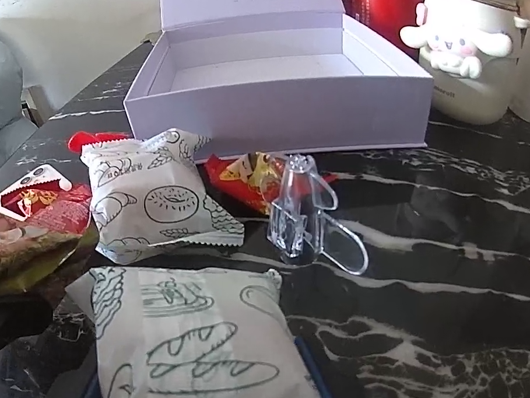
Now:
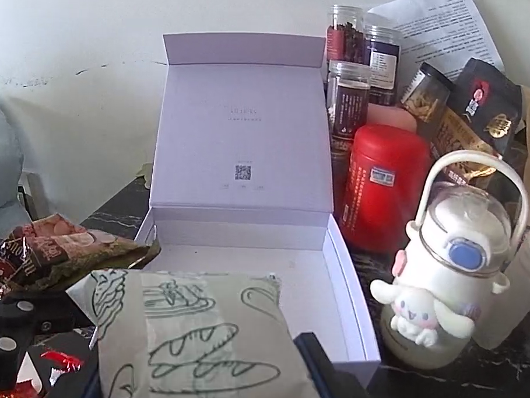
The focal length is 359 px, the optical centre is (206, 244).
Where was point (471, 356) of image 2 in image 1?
[517, 125]
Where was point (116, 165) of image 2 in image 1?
[118, 51]
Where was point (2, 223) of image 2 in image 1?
[9, 140]
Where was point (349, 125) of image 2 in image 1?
out of view
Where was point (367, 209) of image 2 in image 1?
[377, 11]
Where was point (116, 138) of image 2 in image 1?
[114, 24]
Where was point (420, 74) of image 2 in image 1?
out of view
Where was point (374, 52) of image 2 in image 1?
out of view
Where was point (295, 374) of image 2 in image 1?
on the gripper
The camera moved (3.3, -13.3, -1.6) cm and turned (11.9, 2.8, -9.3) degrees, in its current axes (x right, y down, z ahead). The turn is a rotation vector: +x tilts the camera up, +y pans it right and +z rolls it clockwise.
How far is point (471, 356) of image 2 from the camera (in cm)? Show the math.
In image 1: (517, 125)
Lens distortion: too large to triangulate
Depth: about 28.8 cm
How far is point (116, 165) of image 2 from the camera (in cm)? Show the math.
In image 1: (118, 51)
Lens distortion: too large to triangulate
Depth: about 81.0 cm
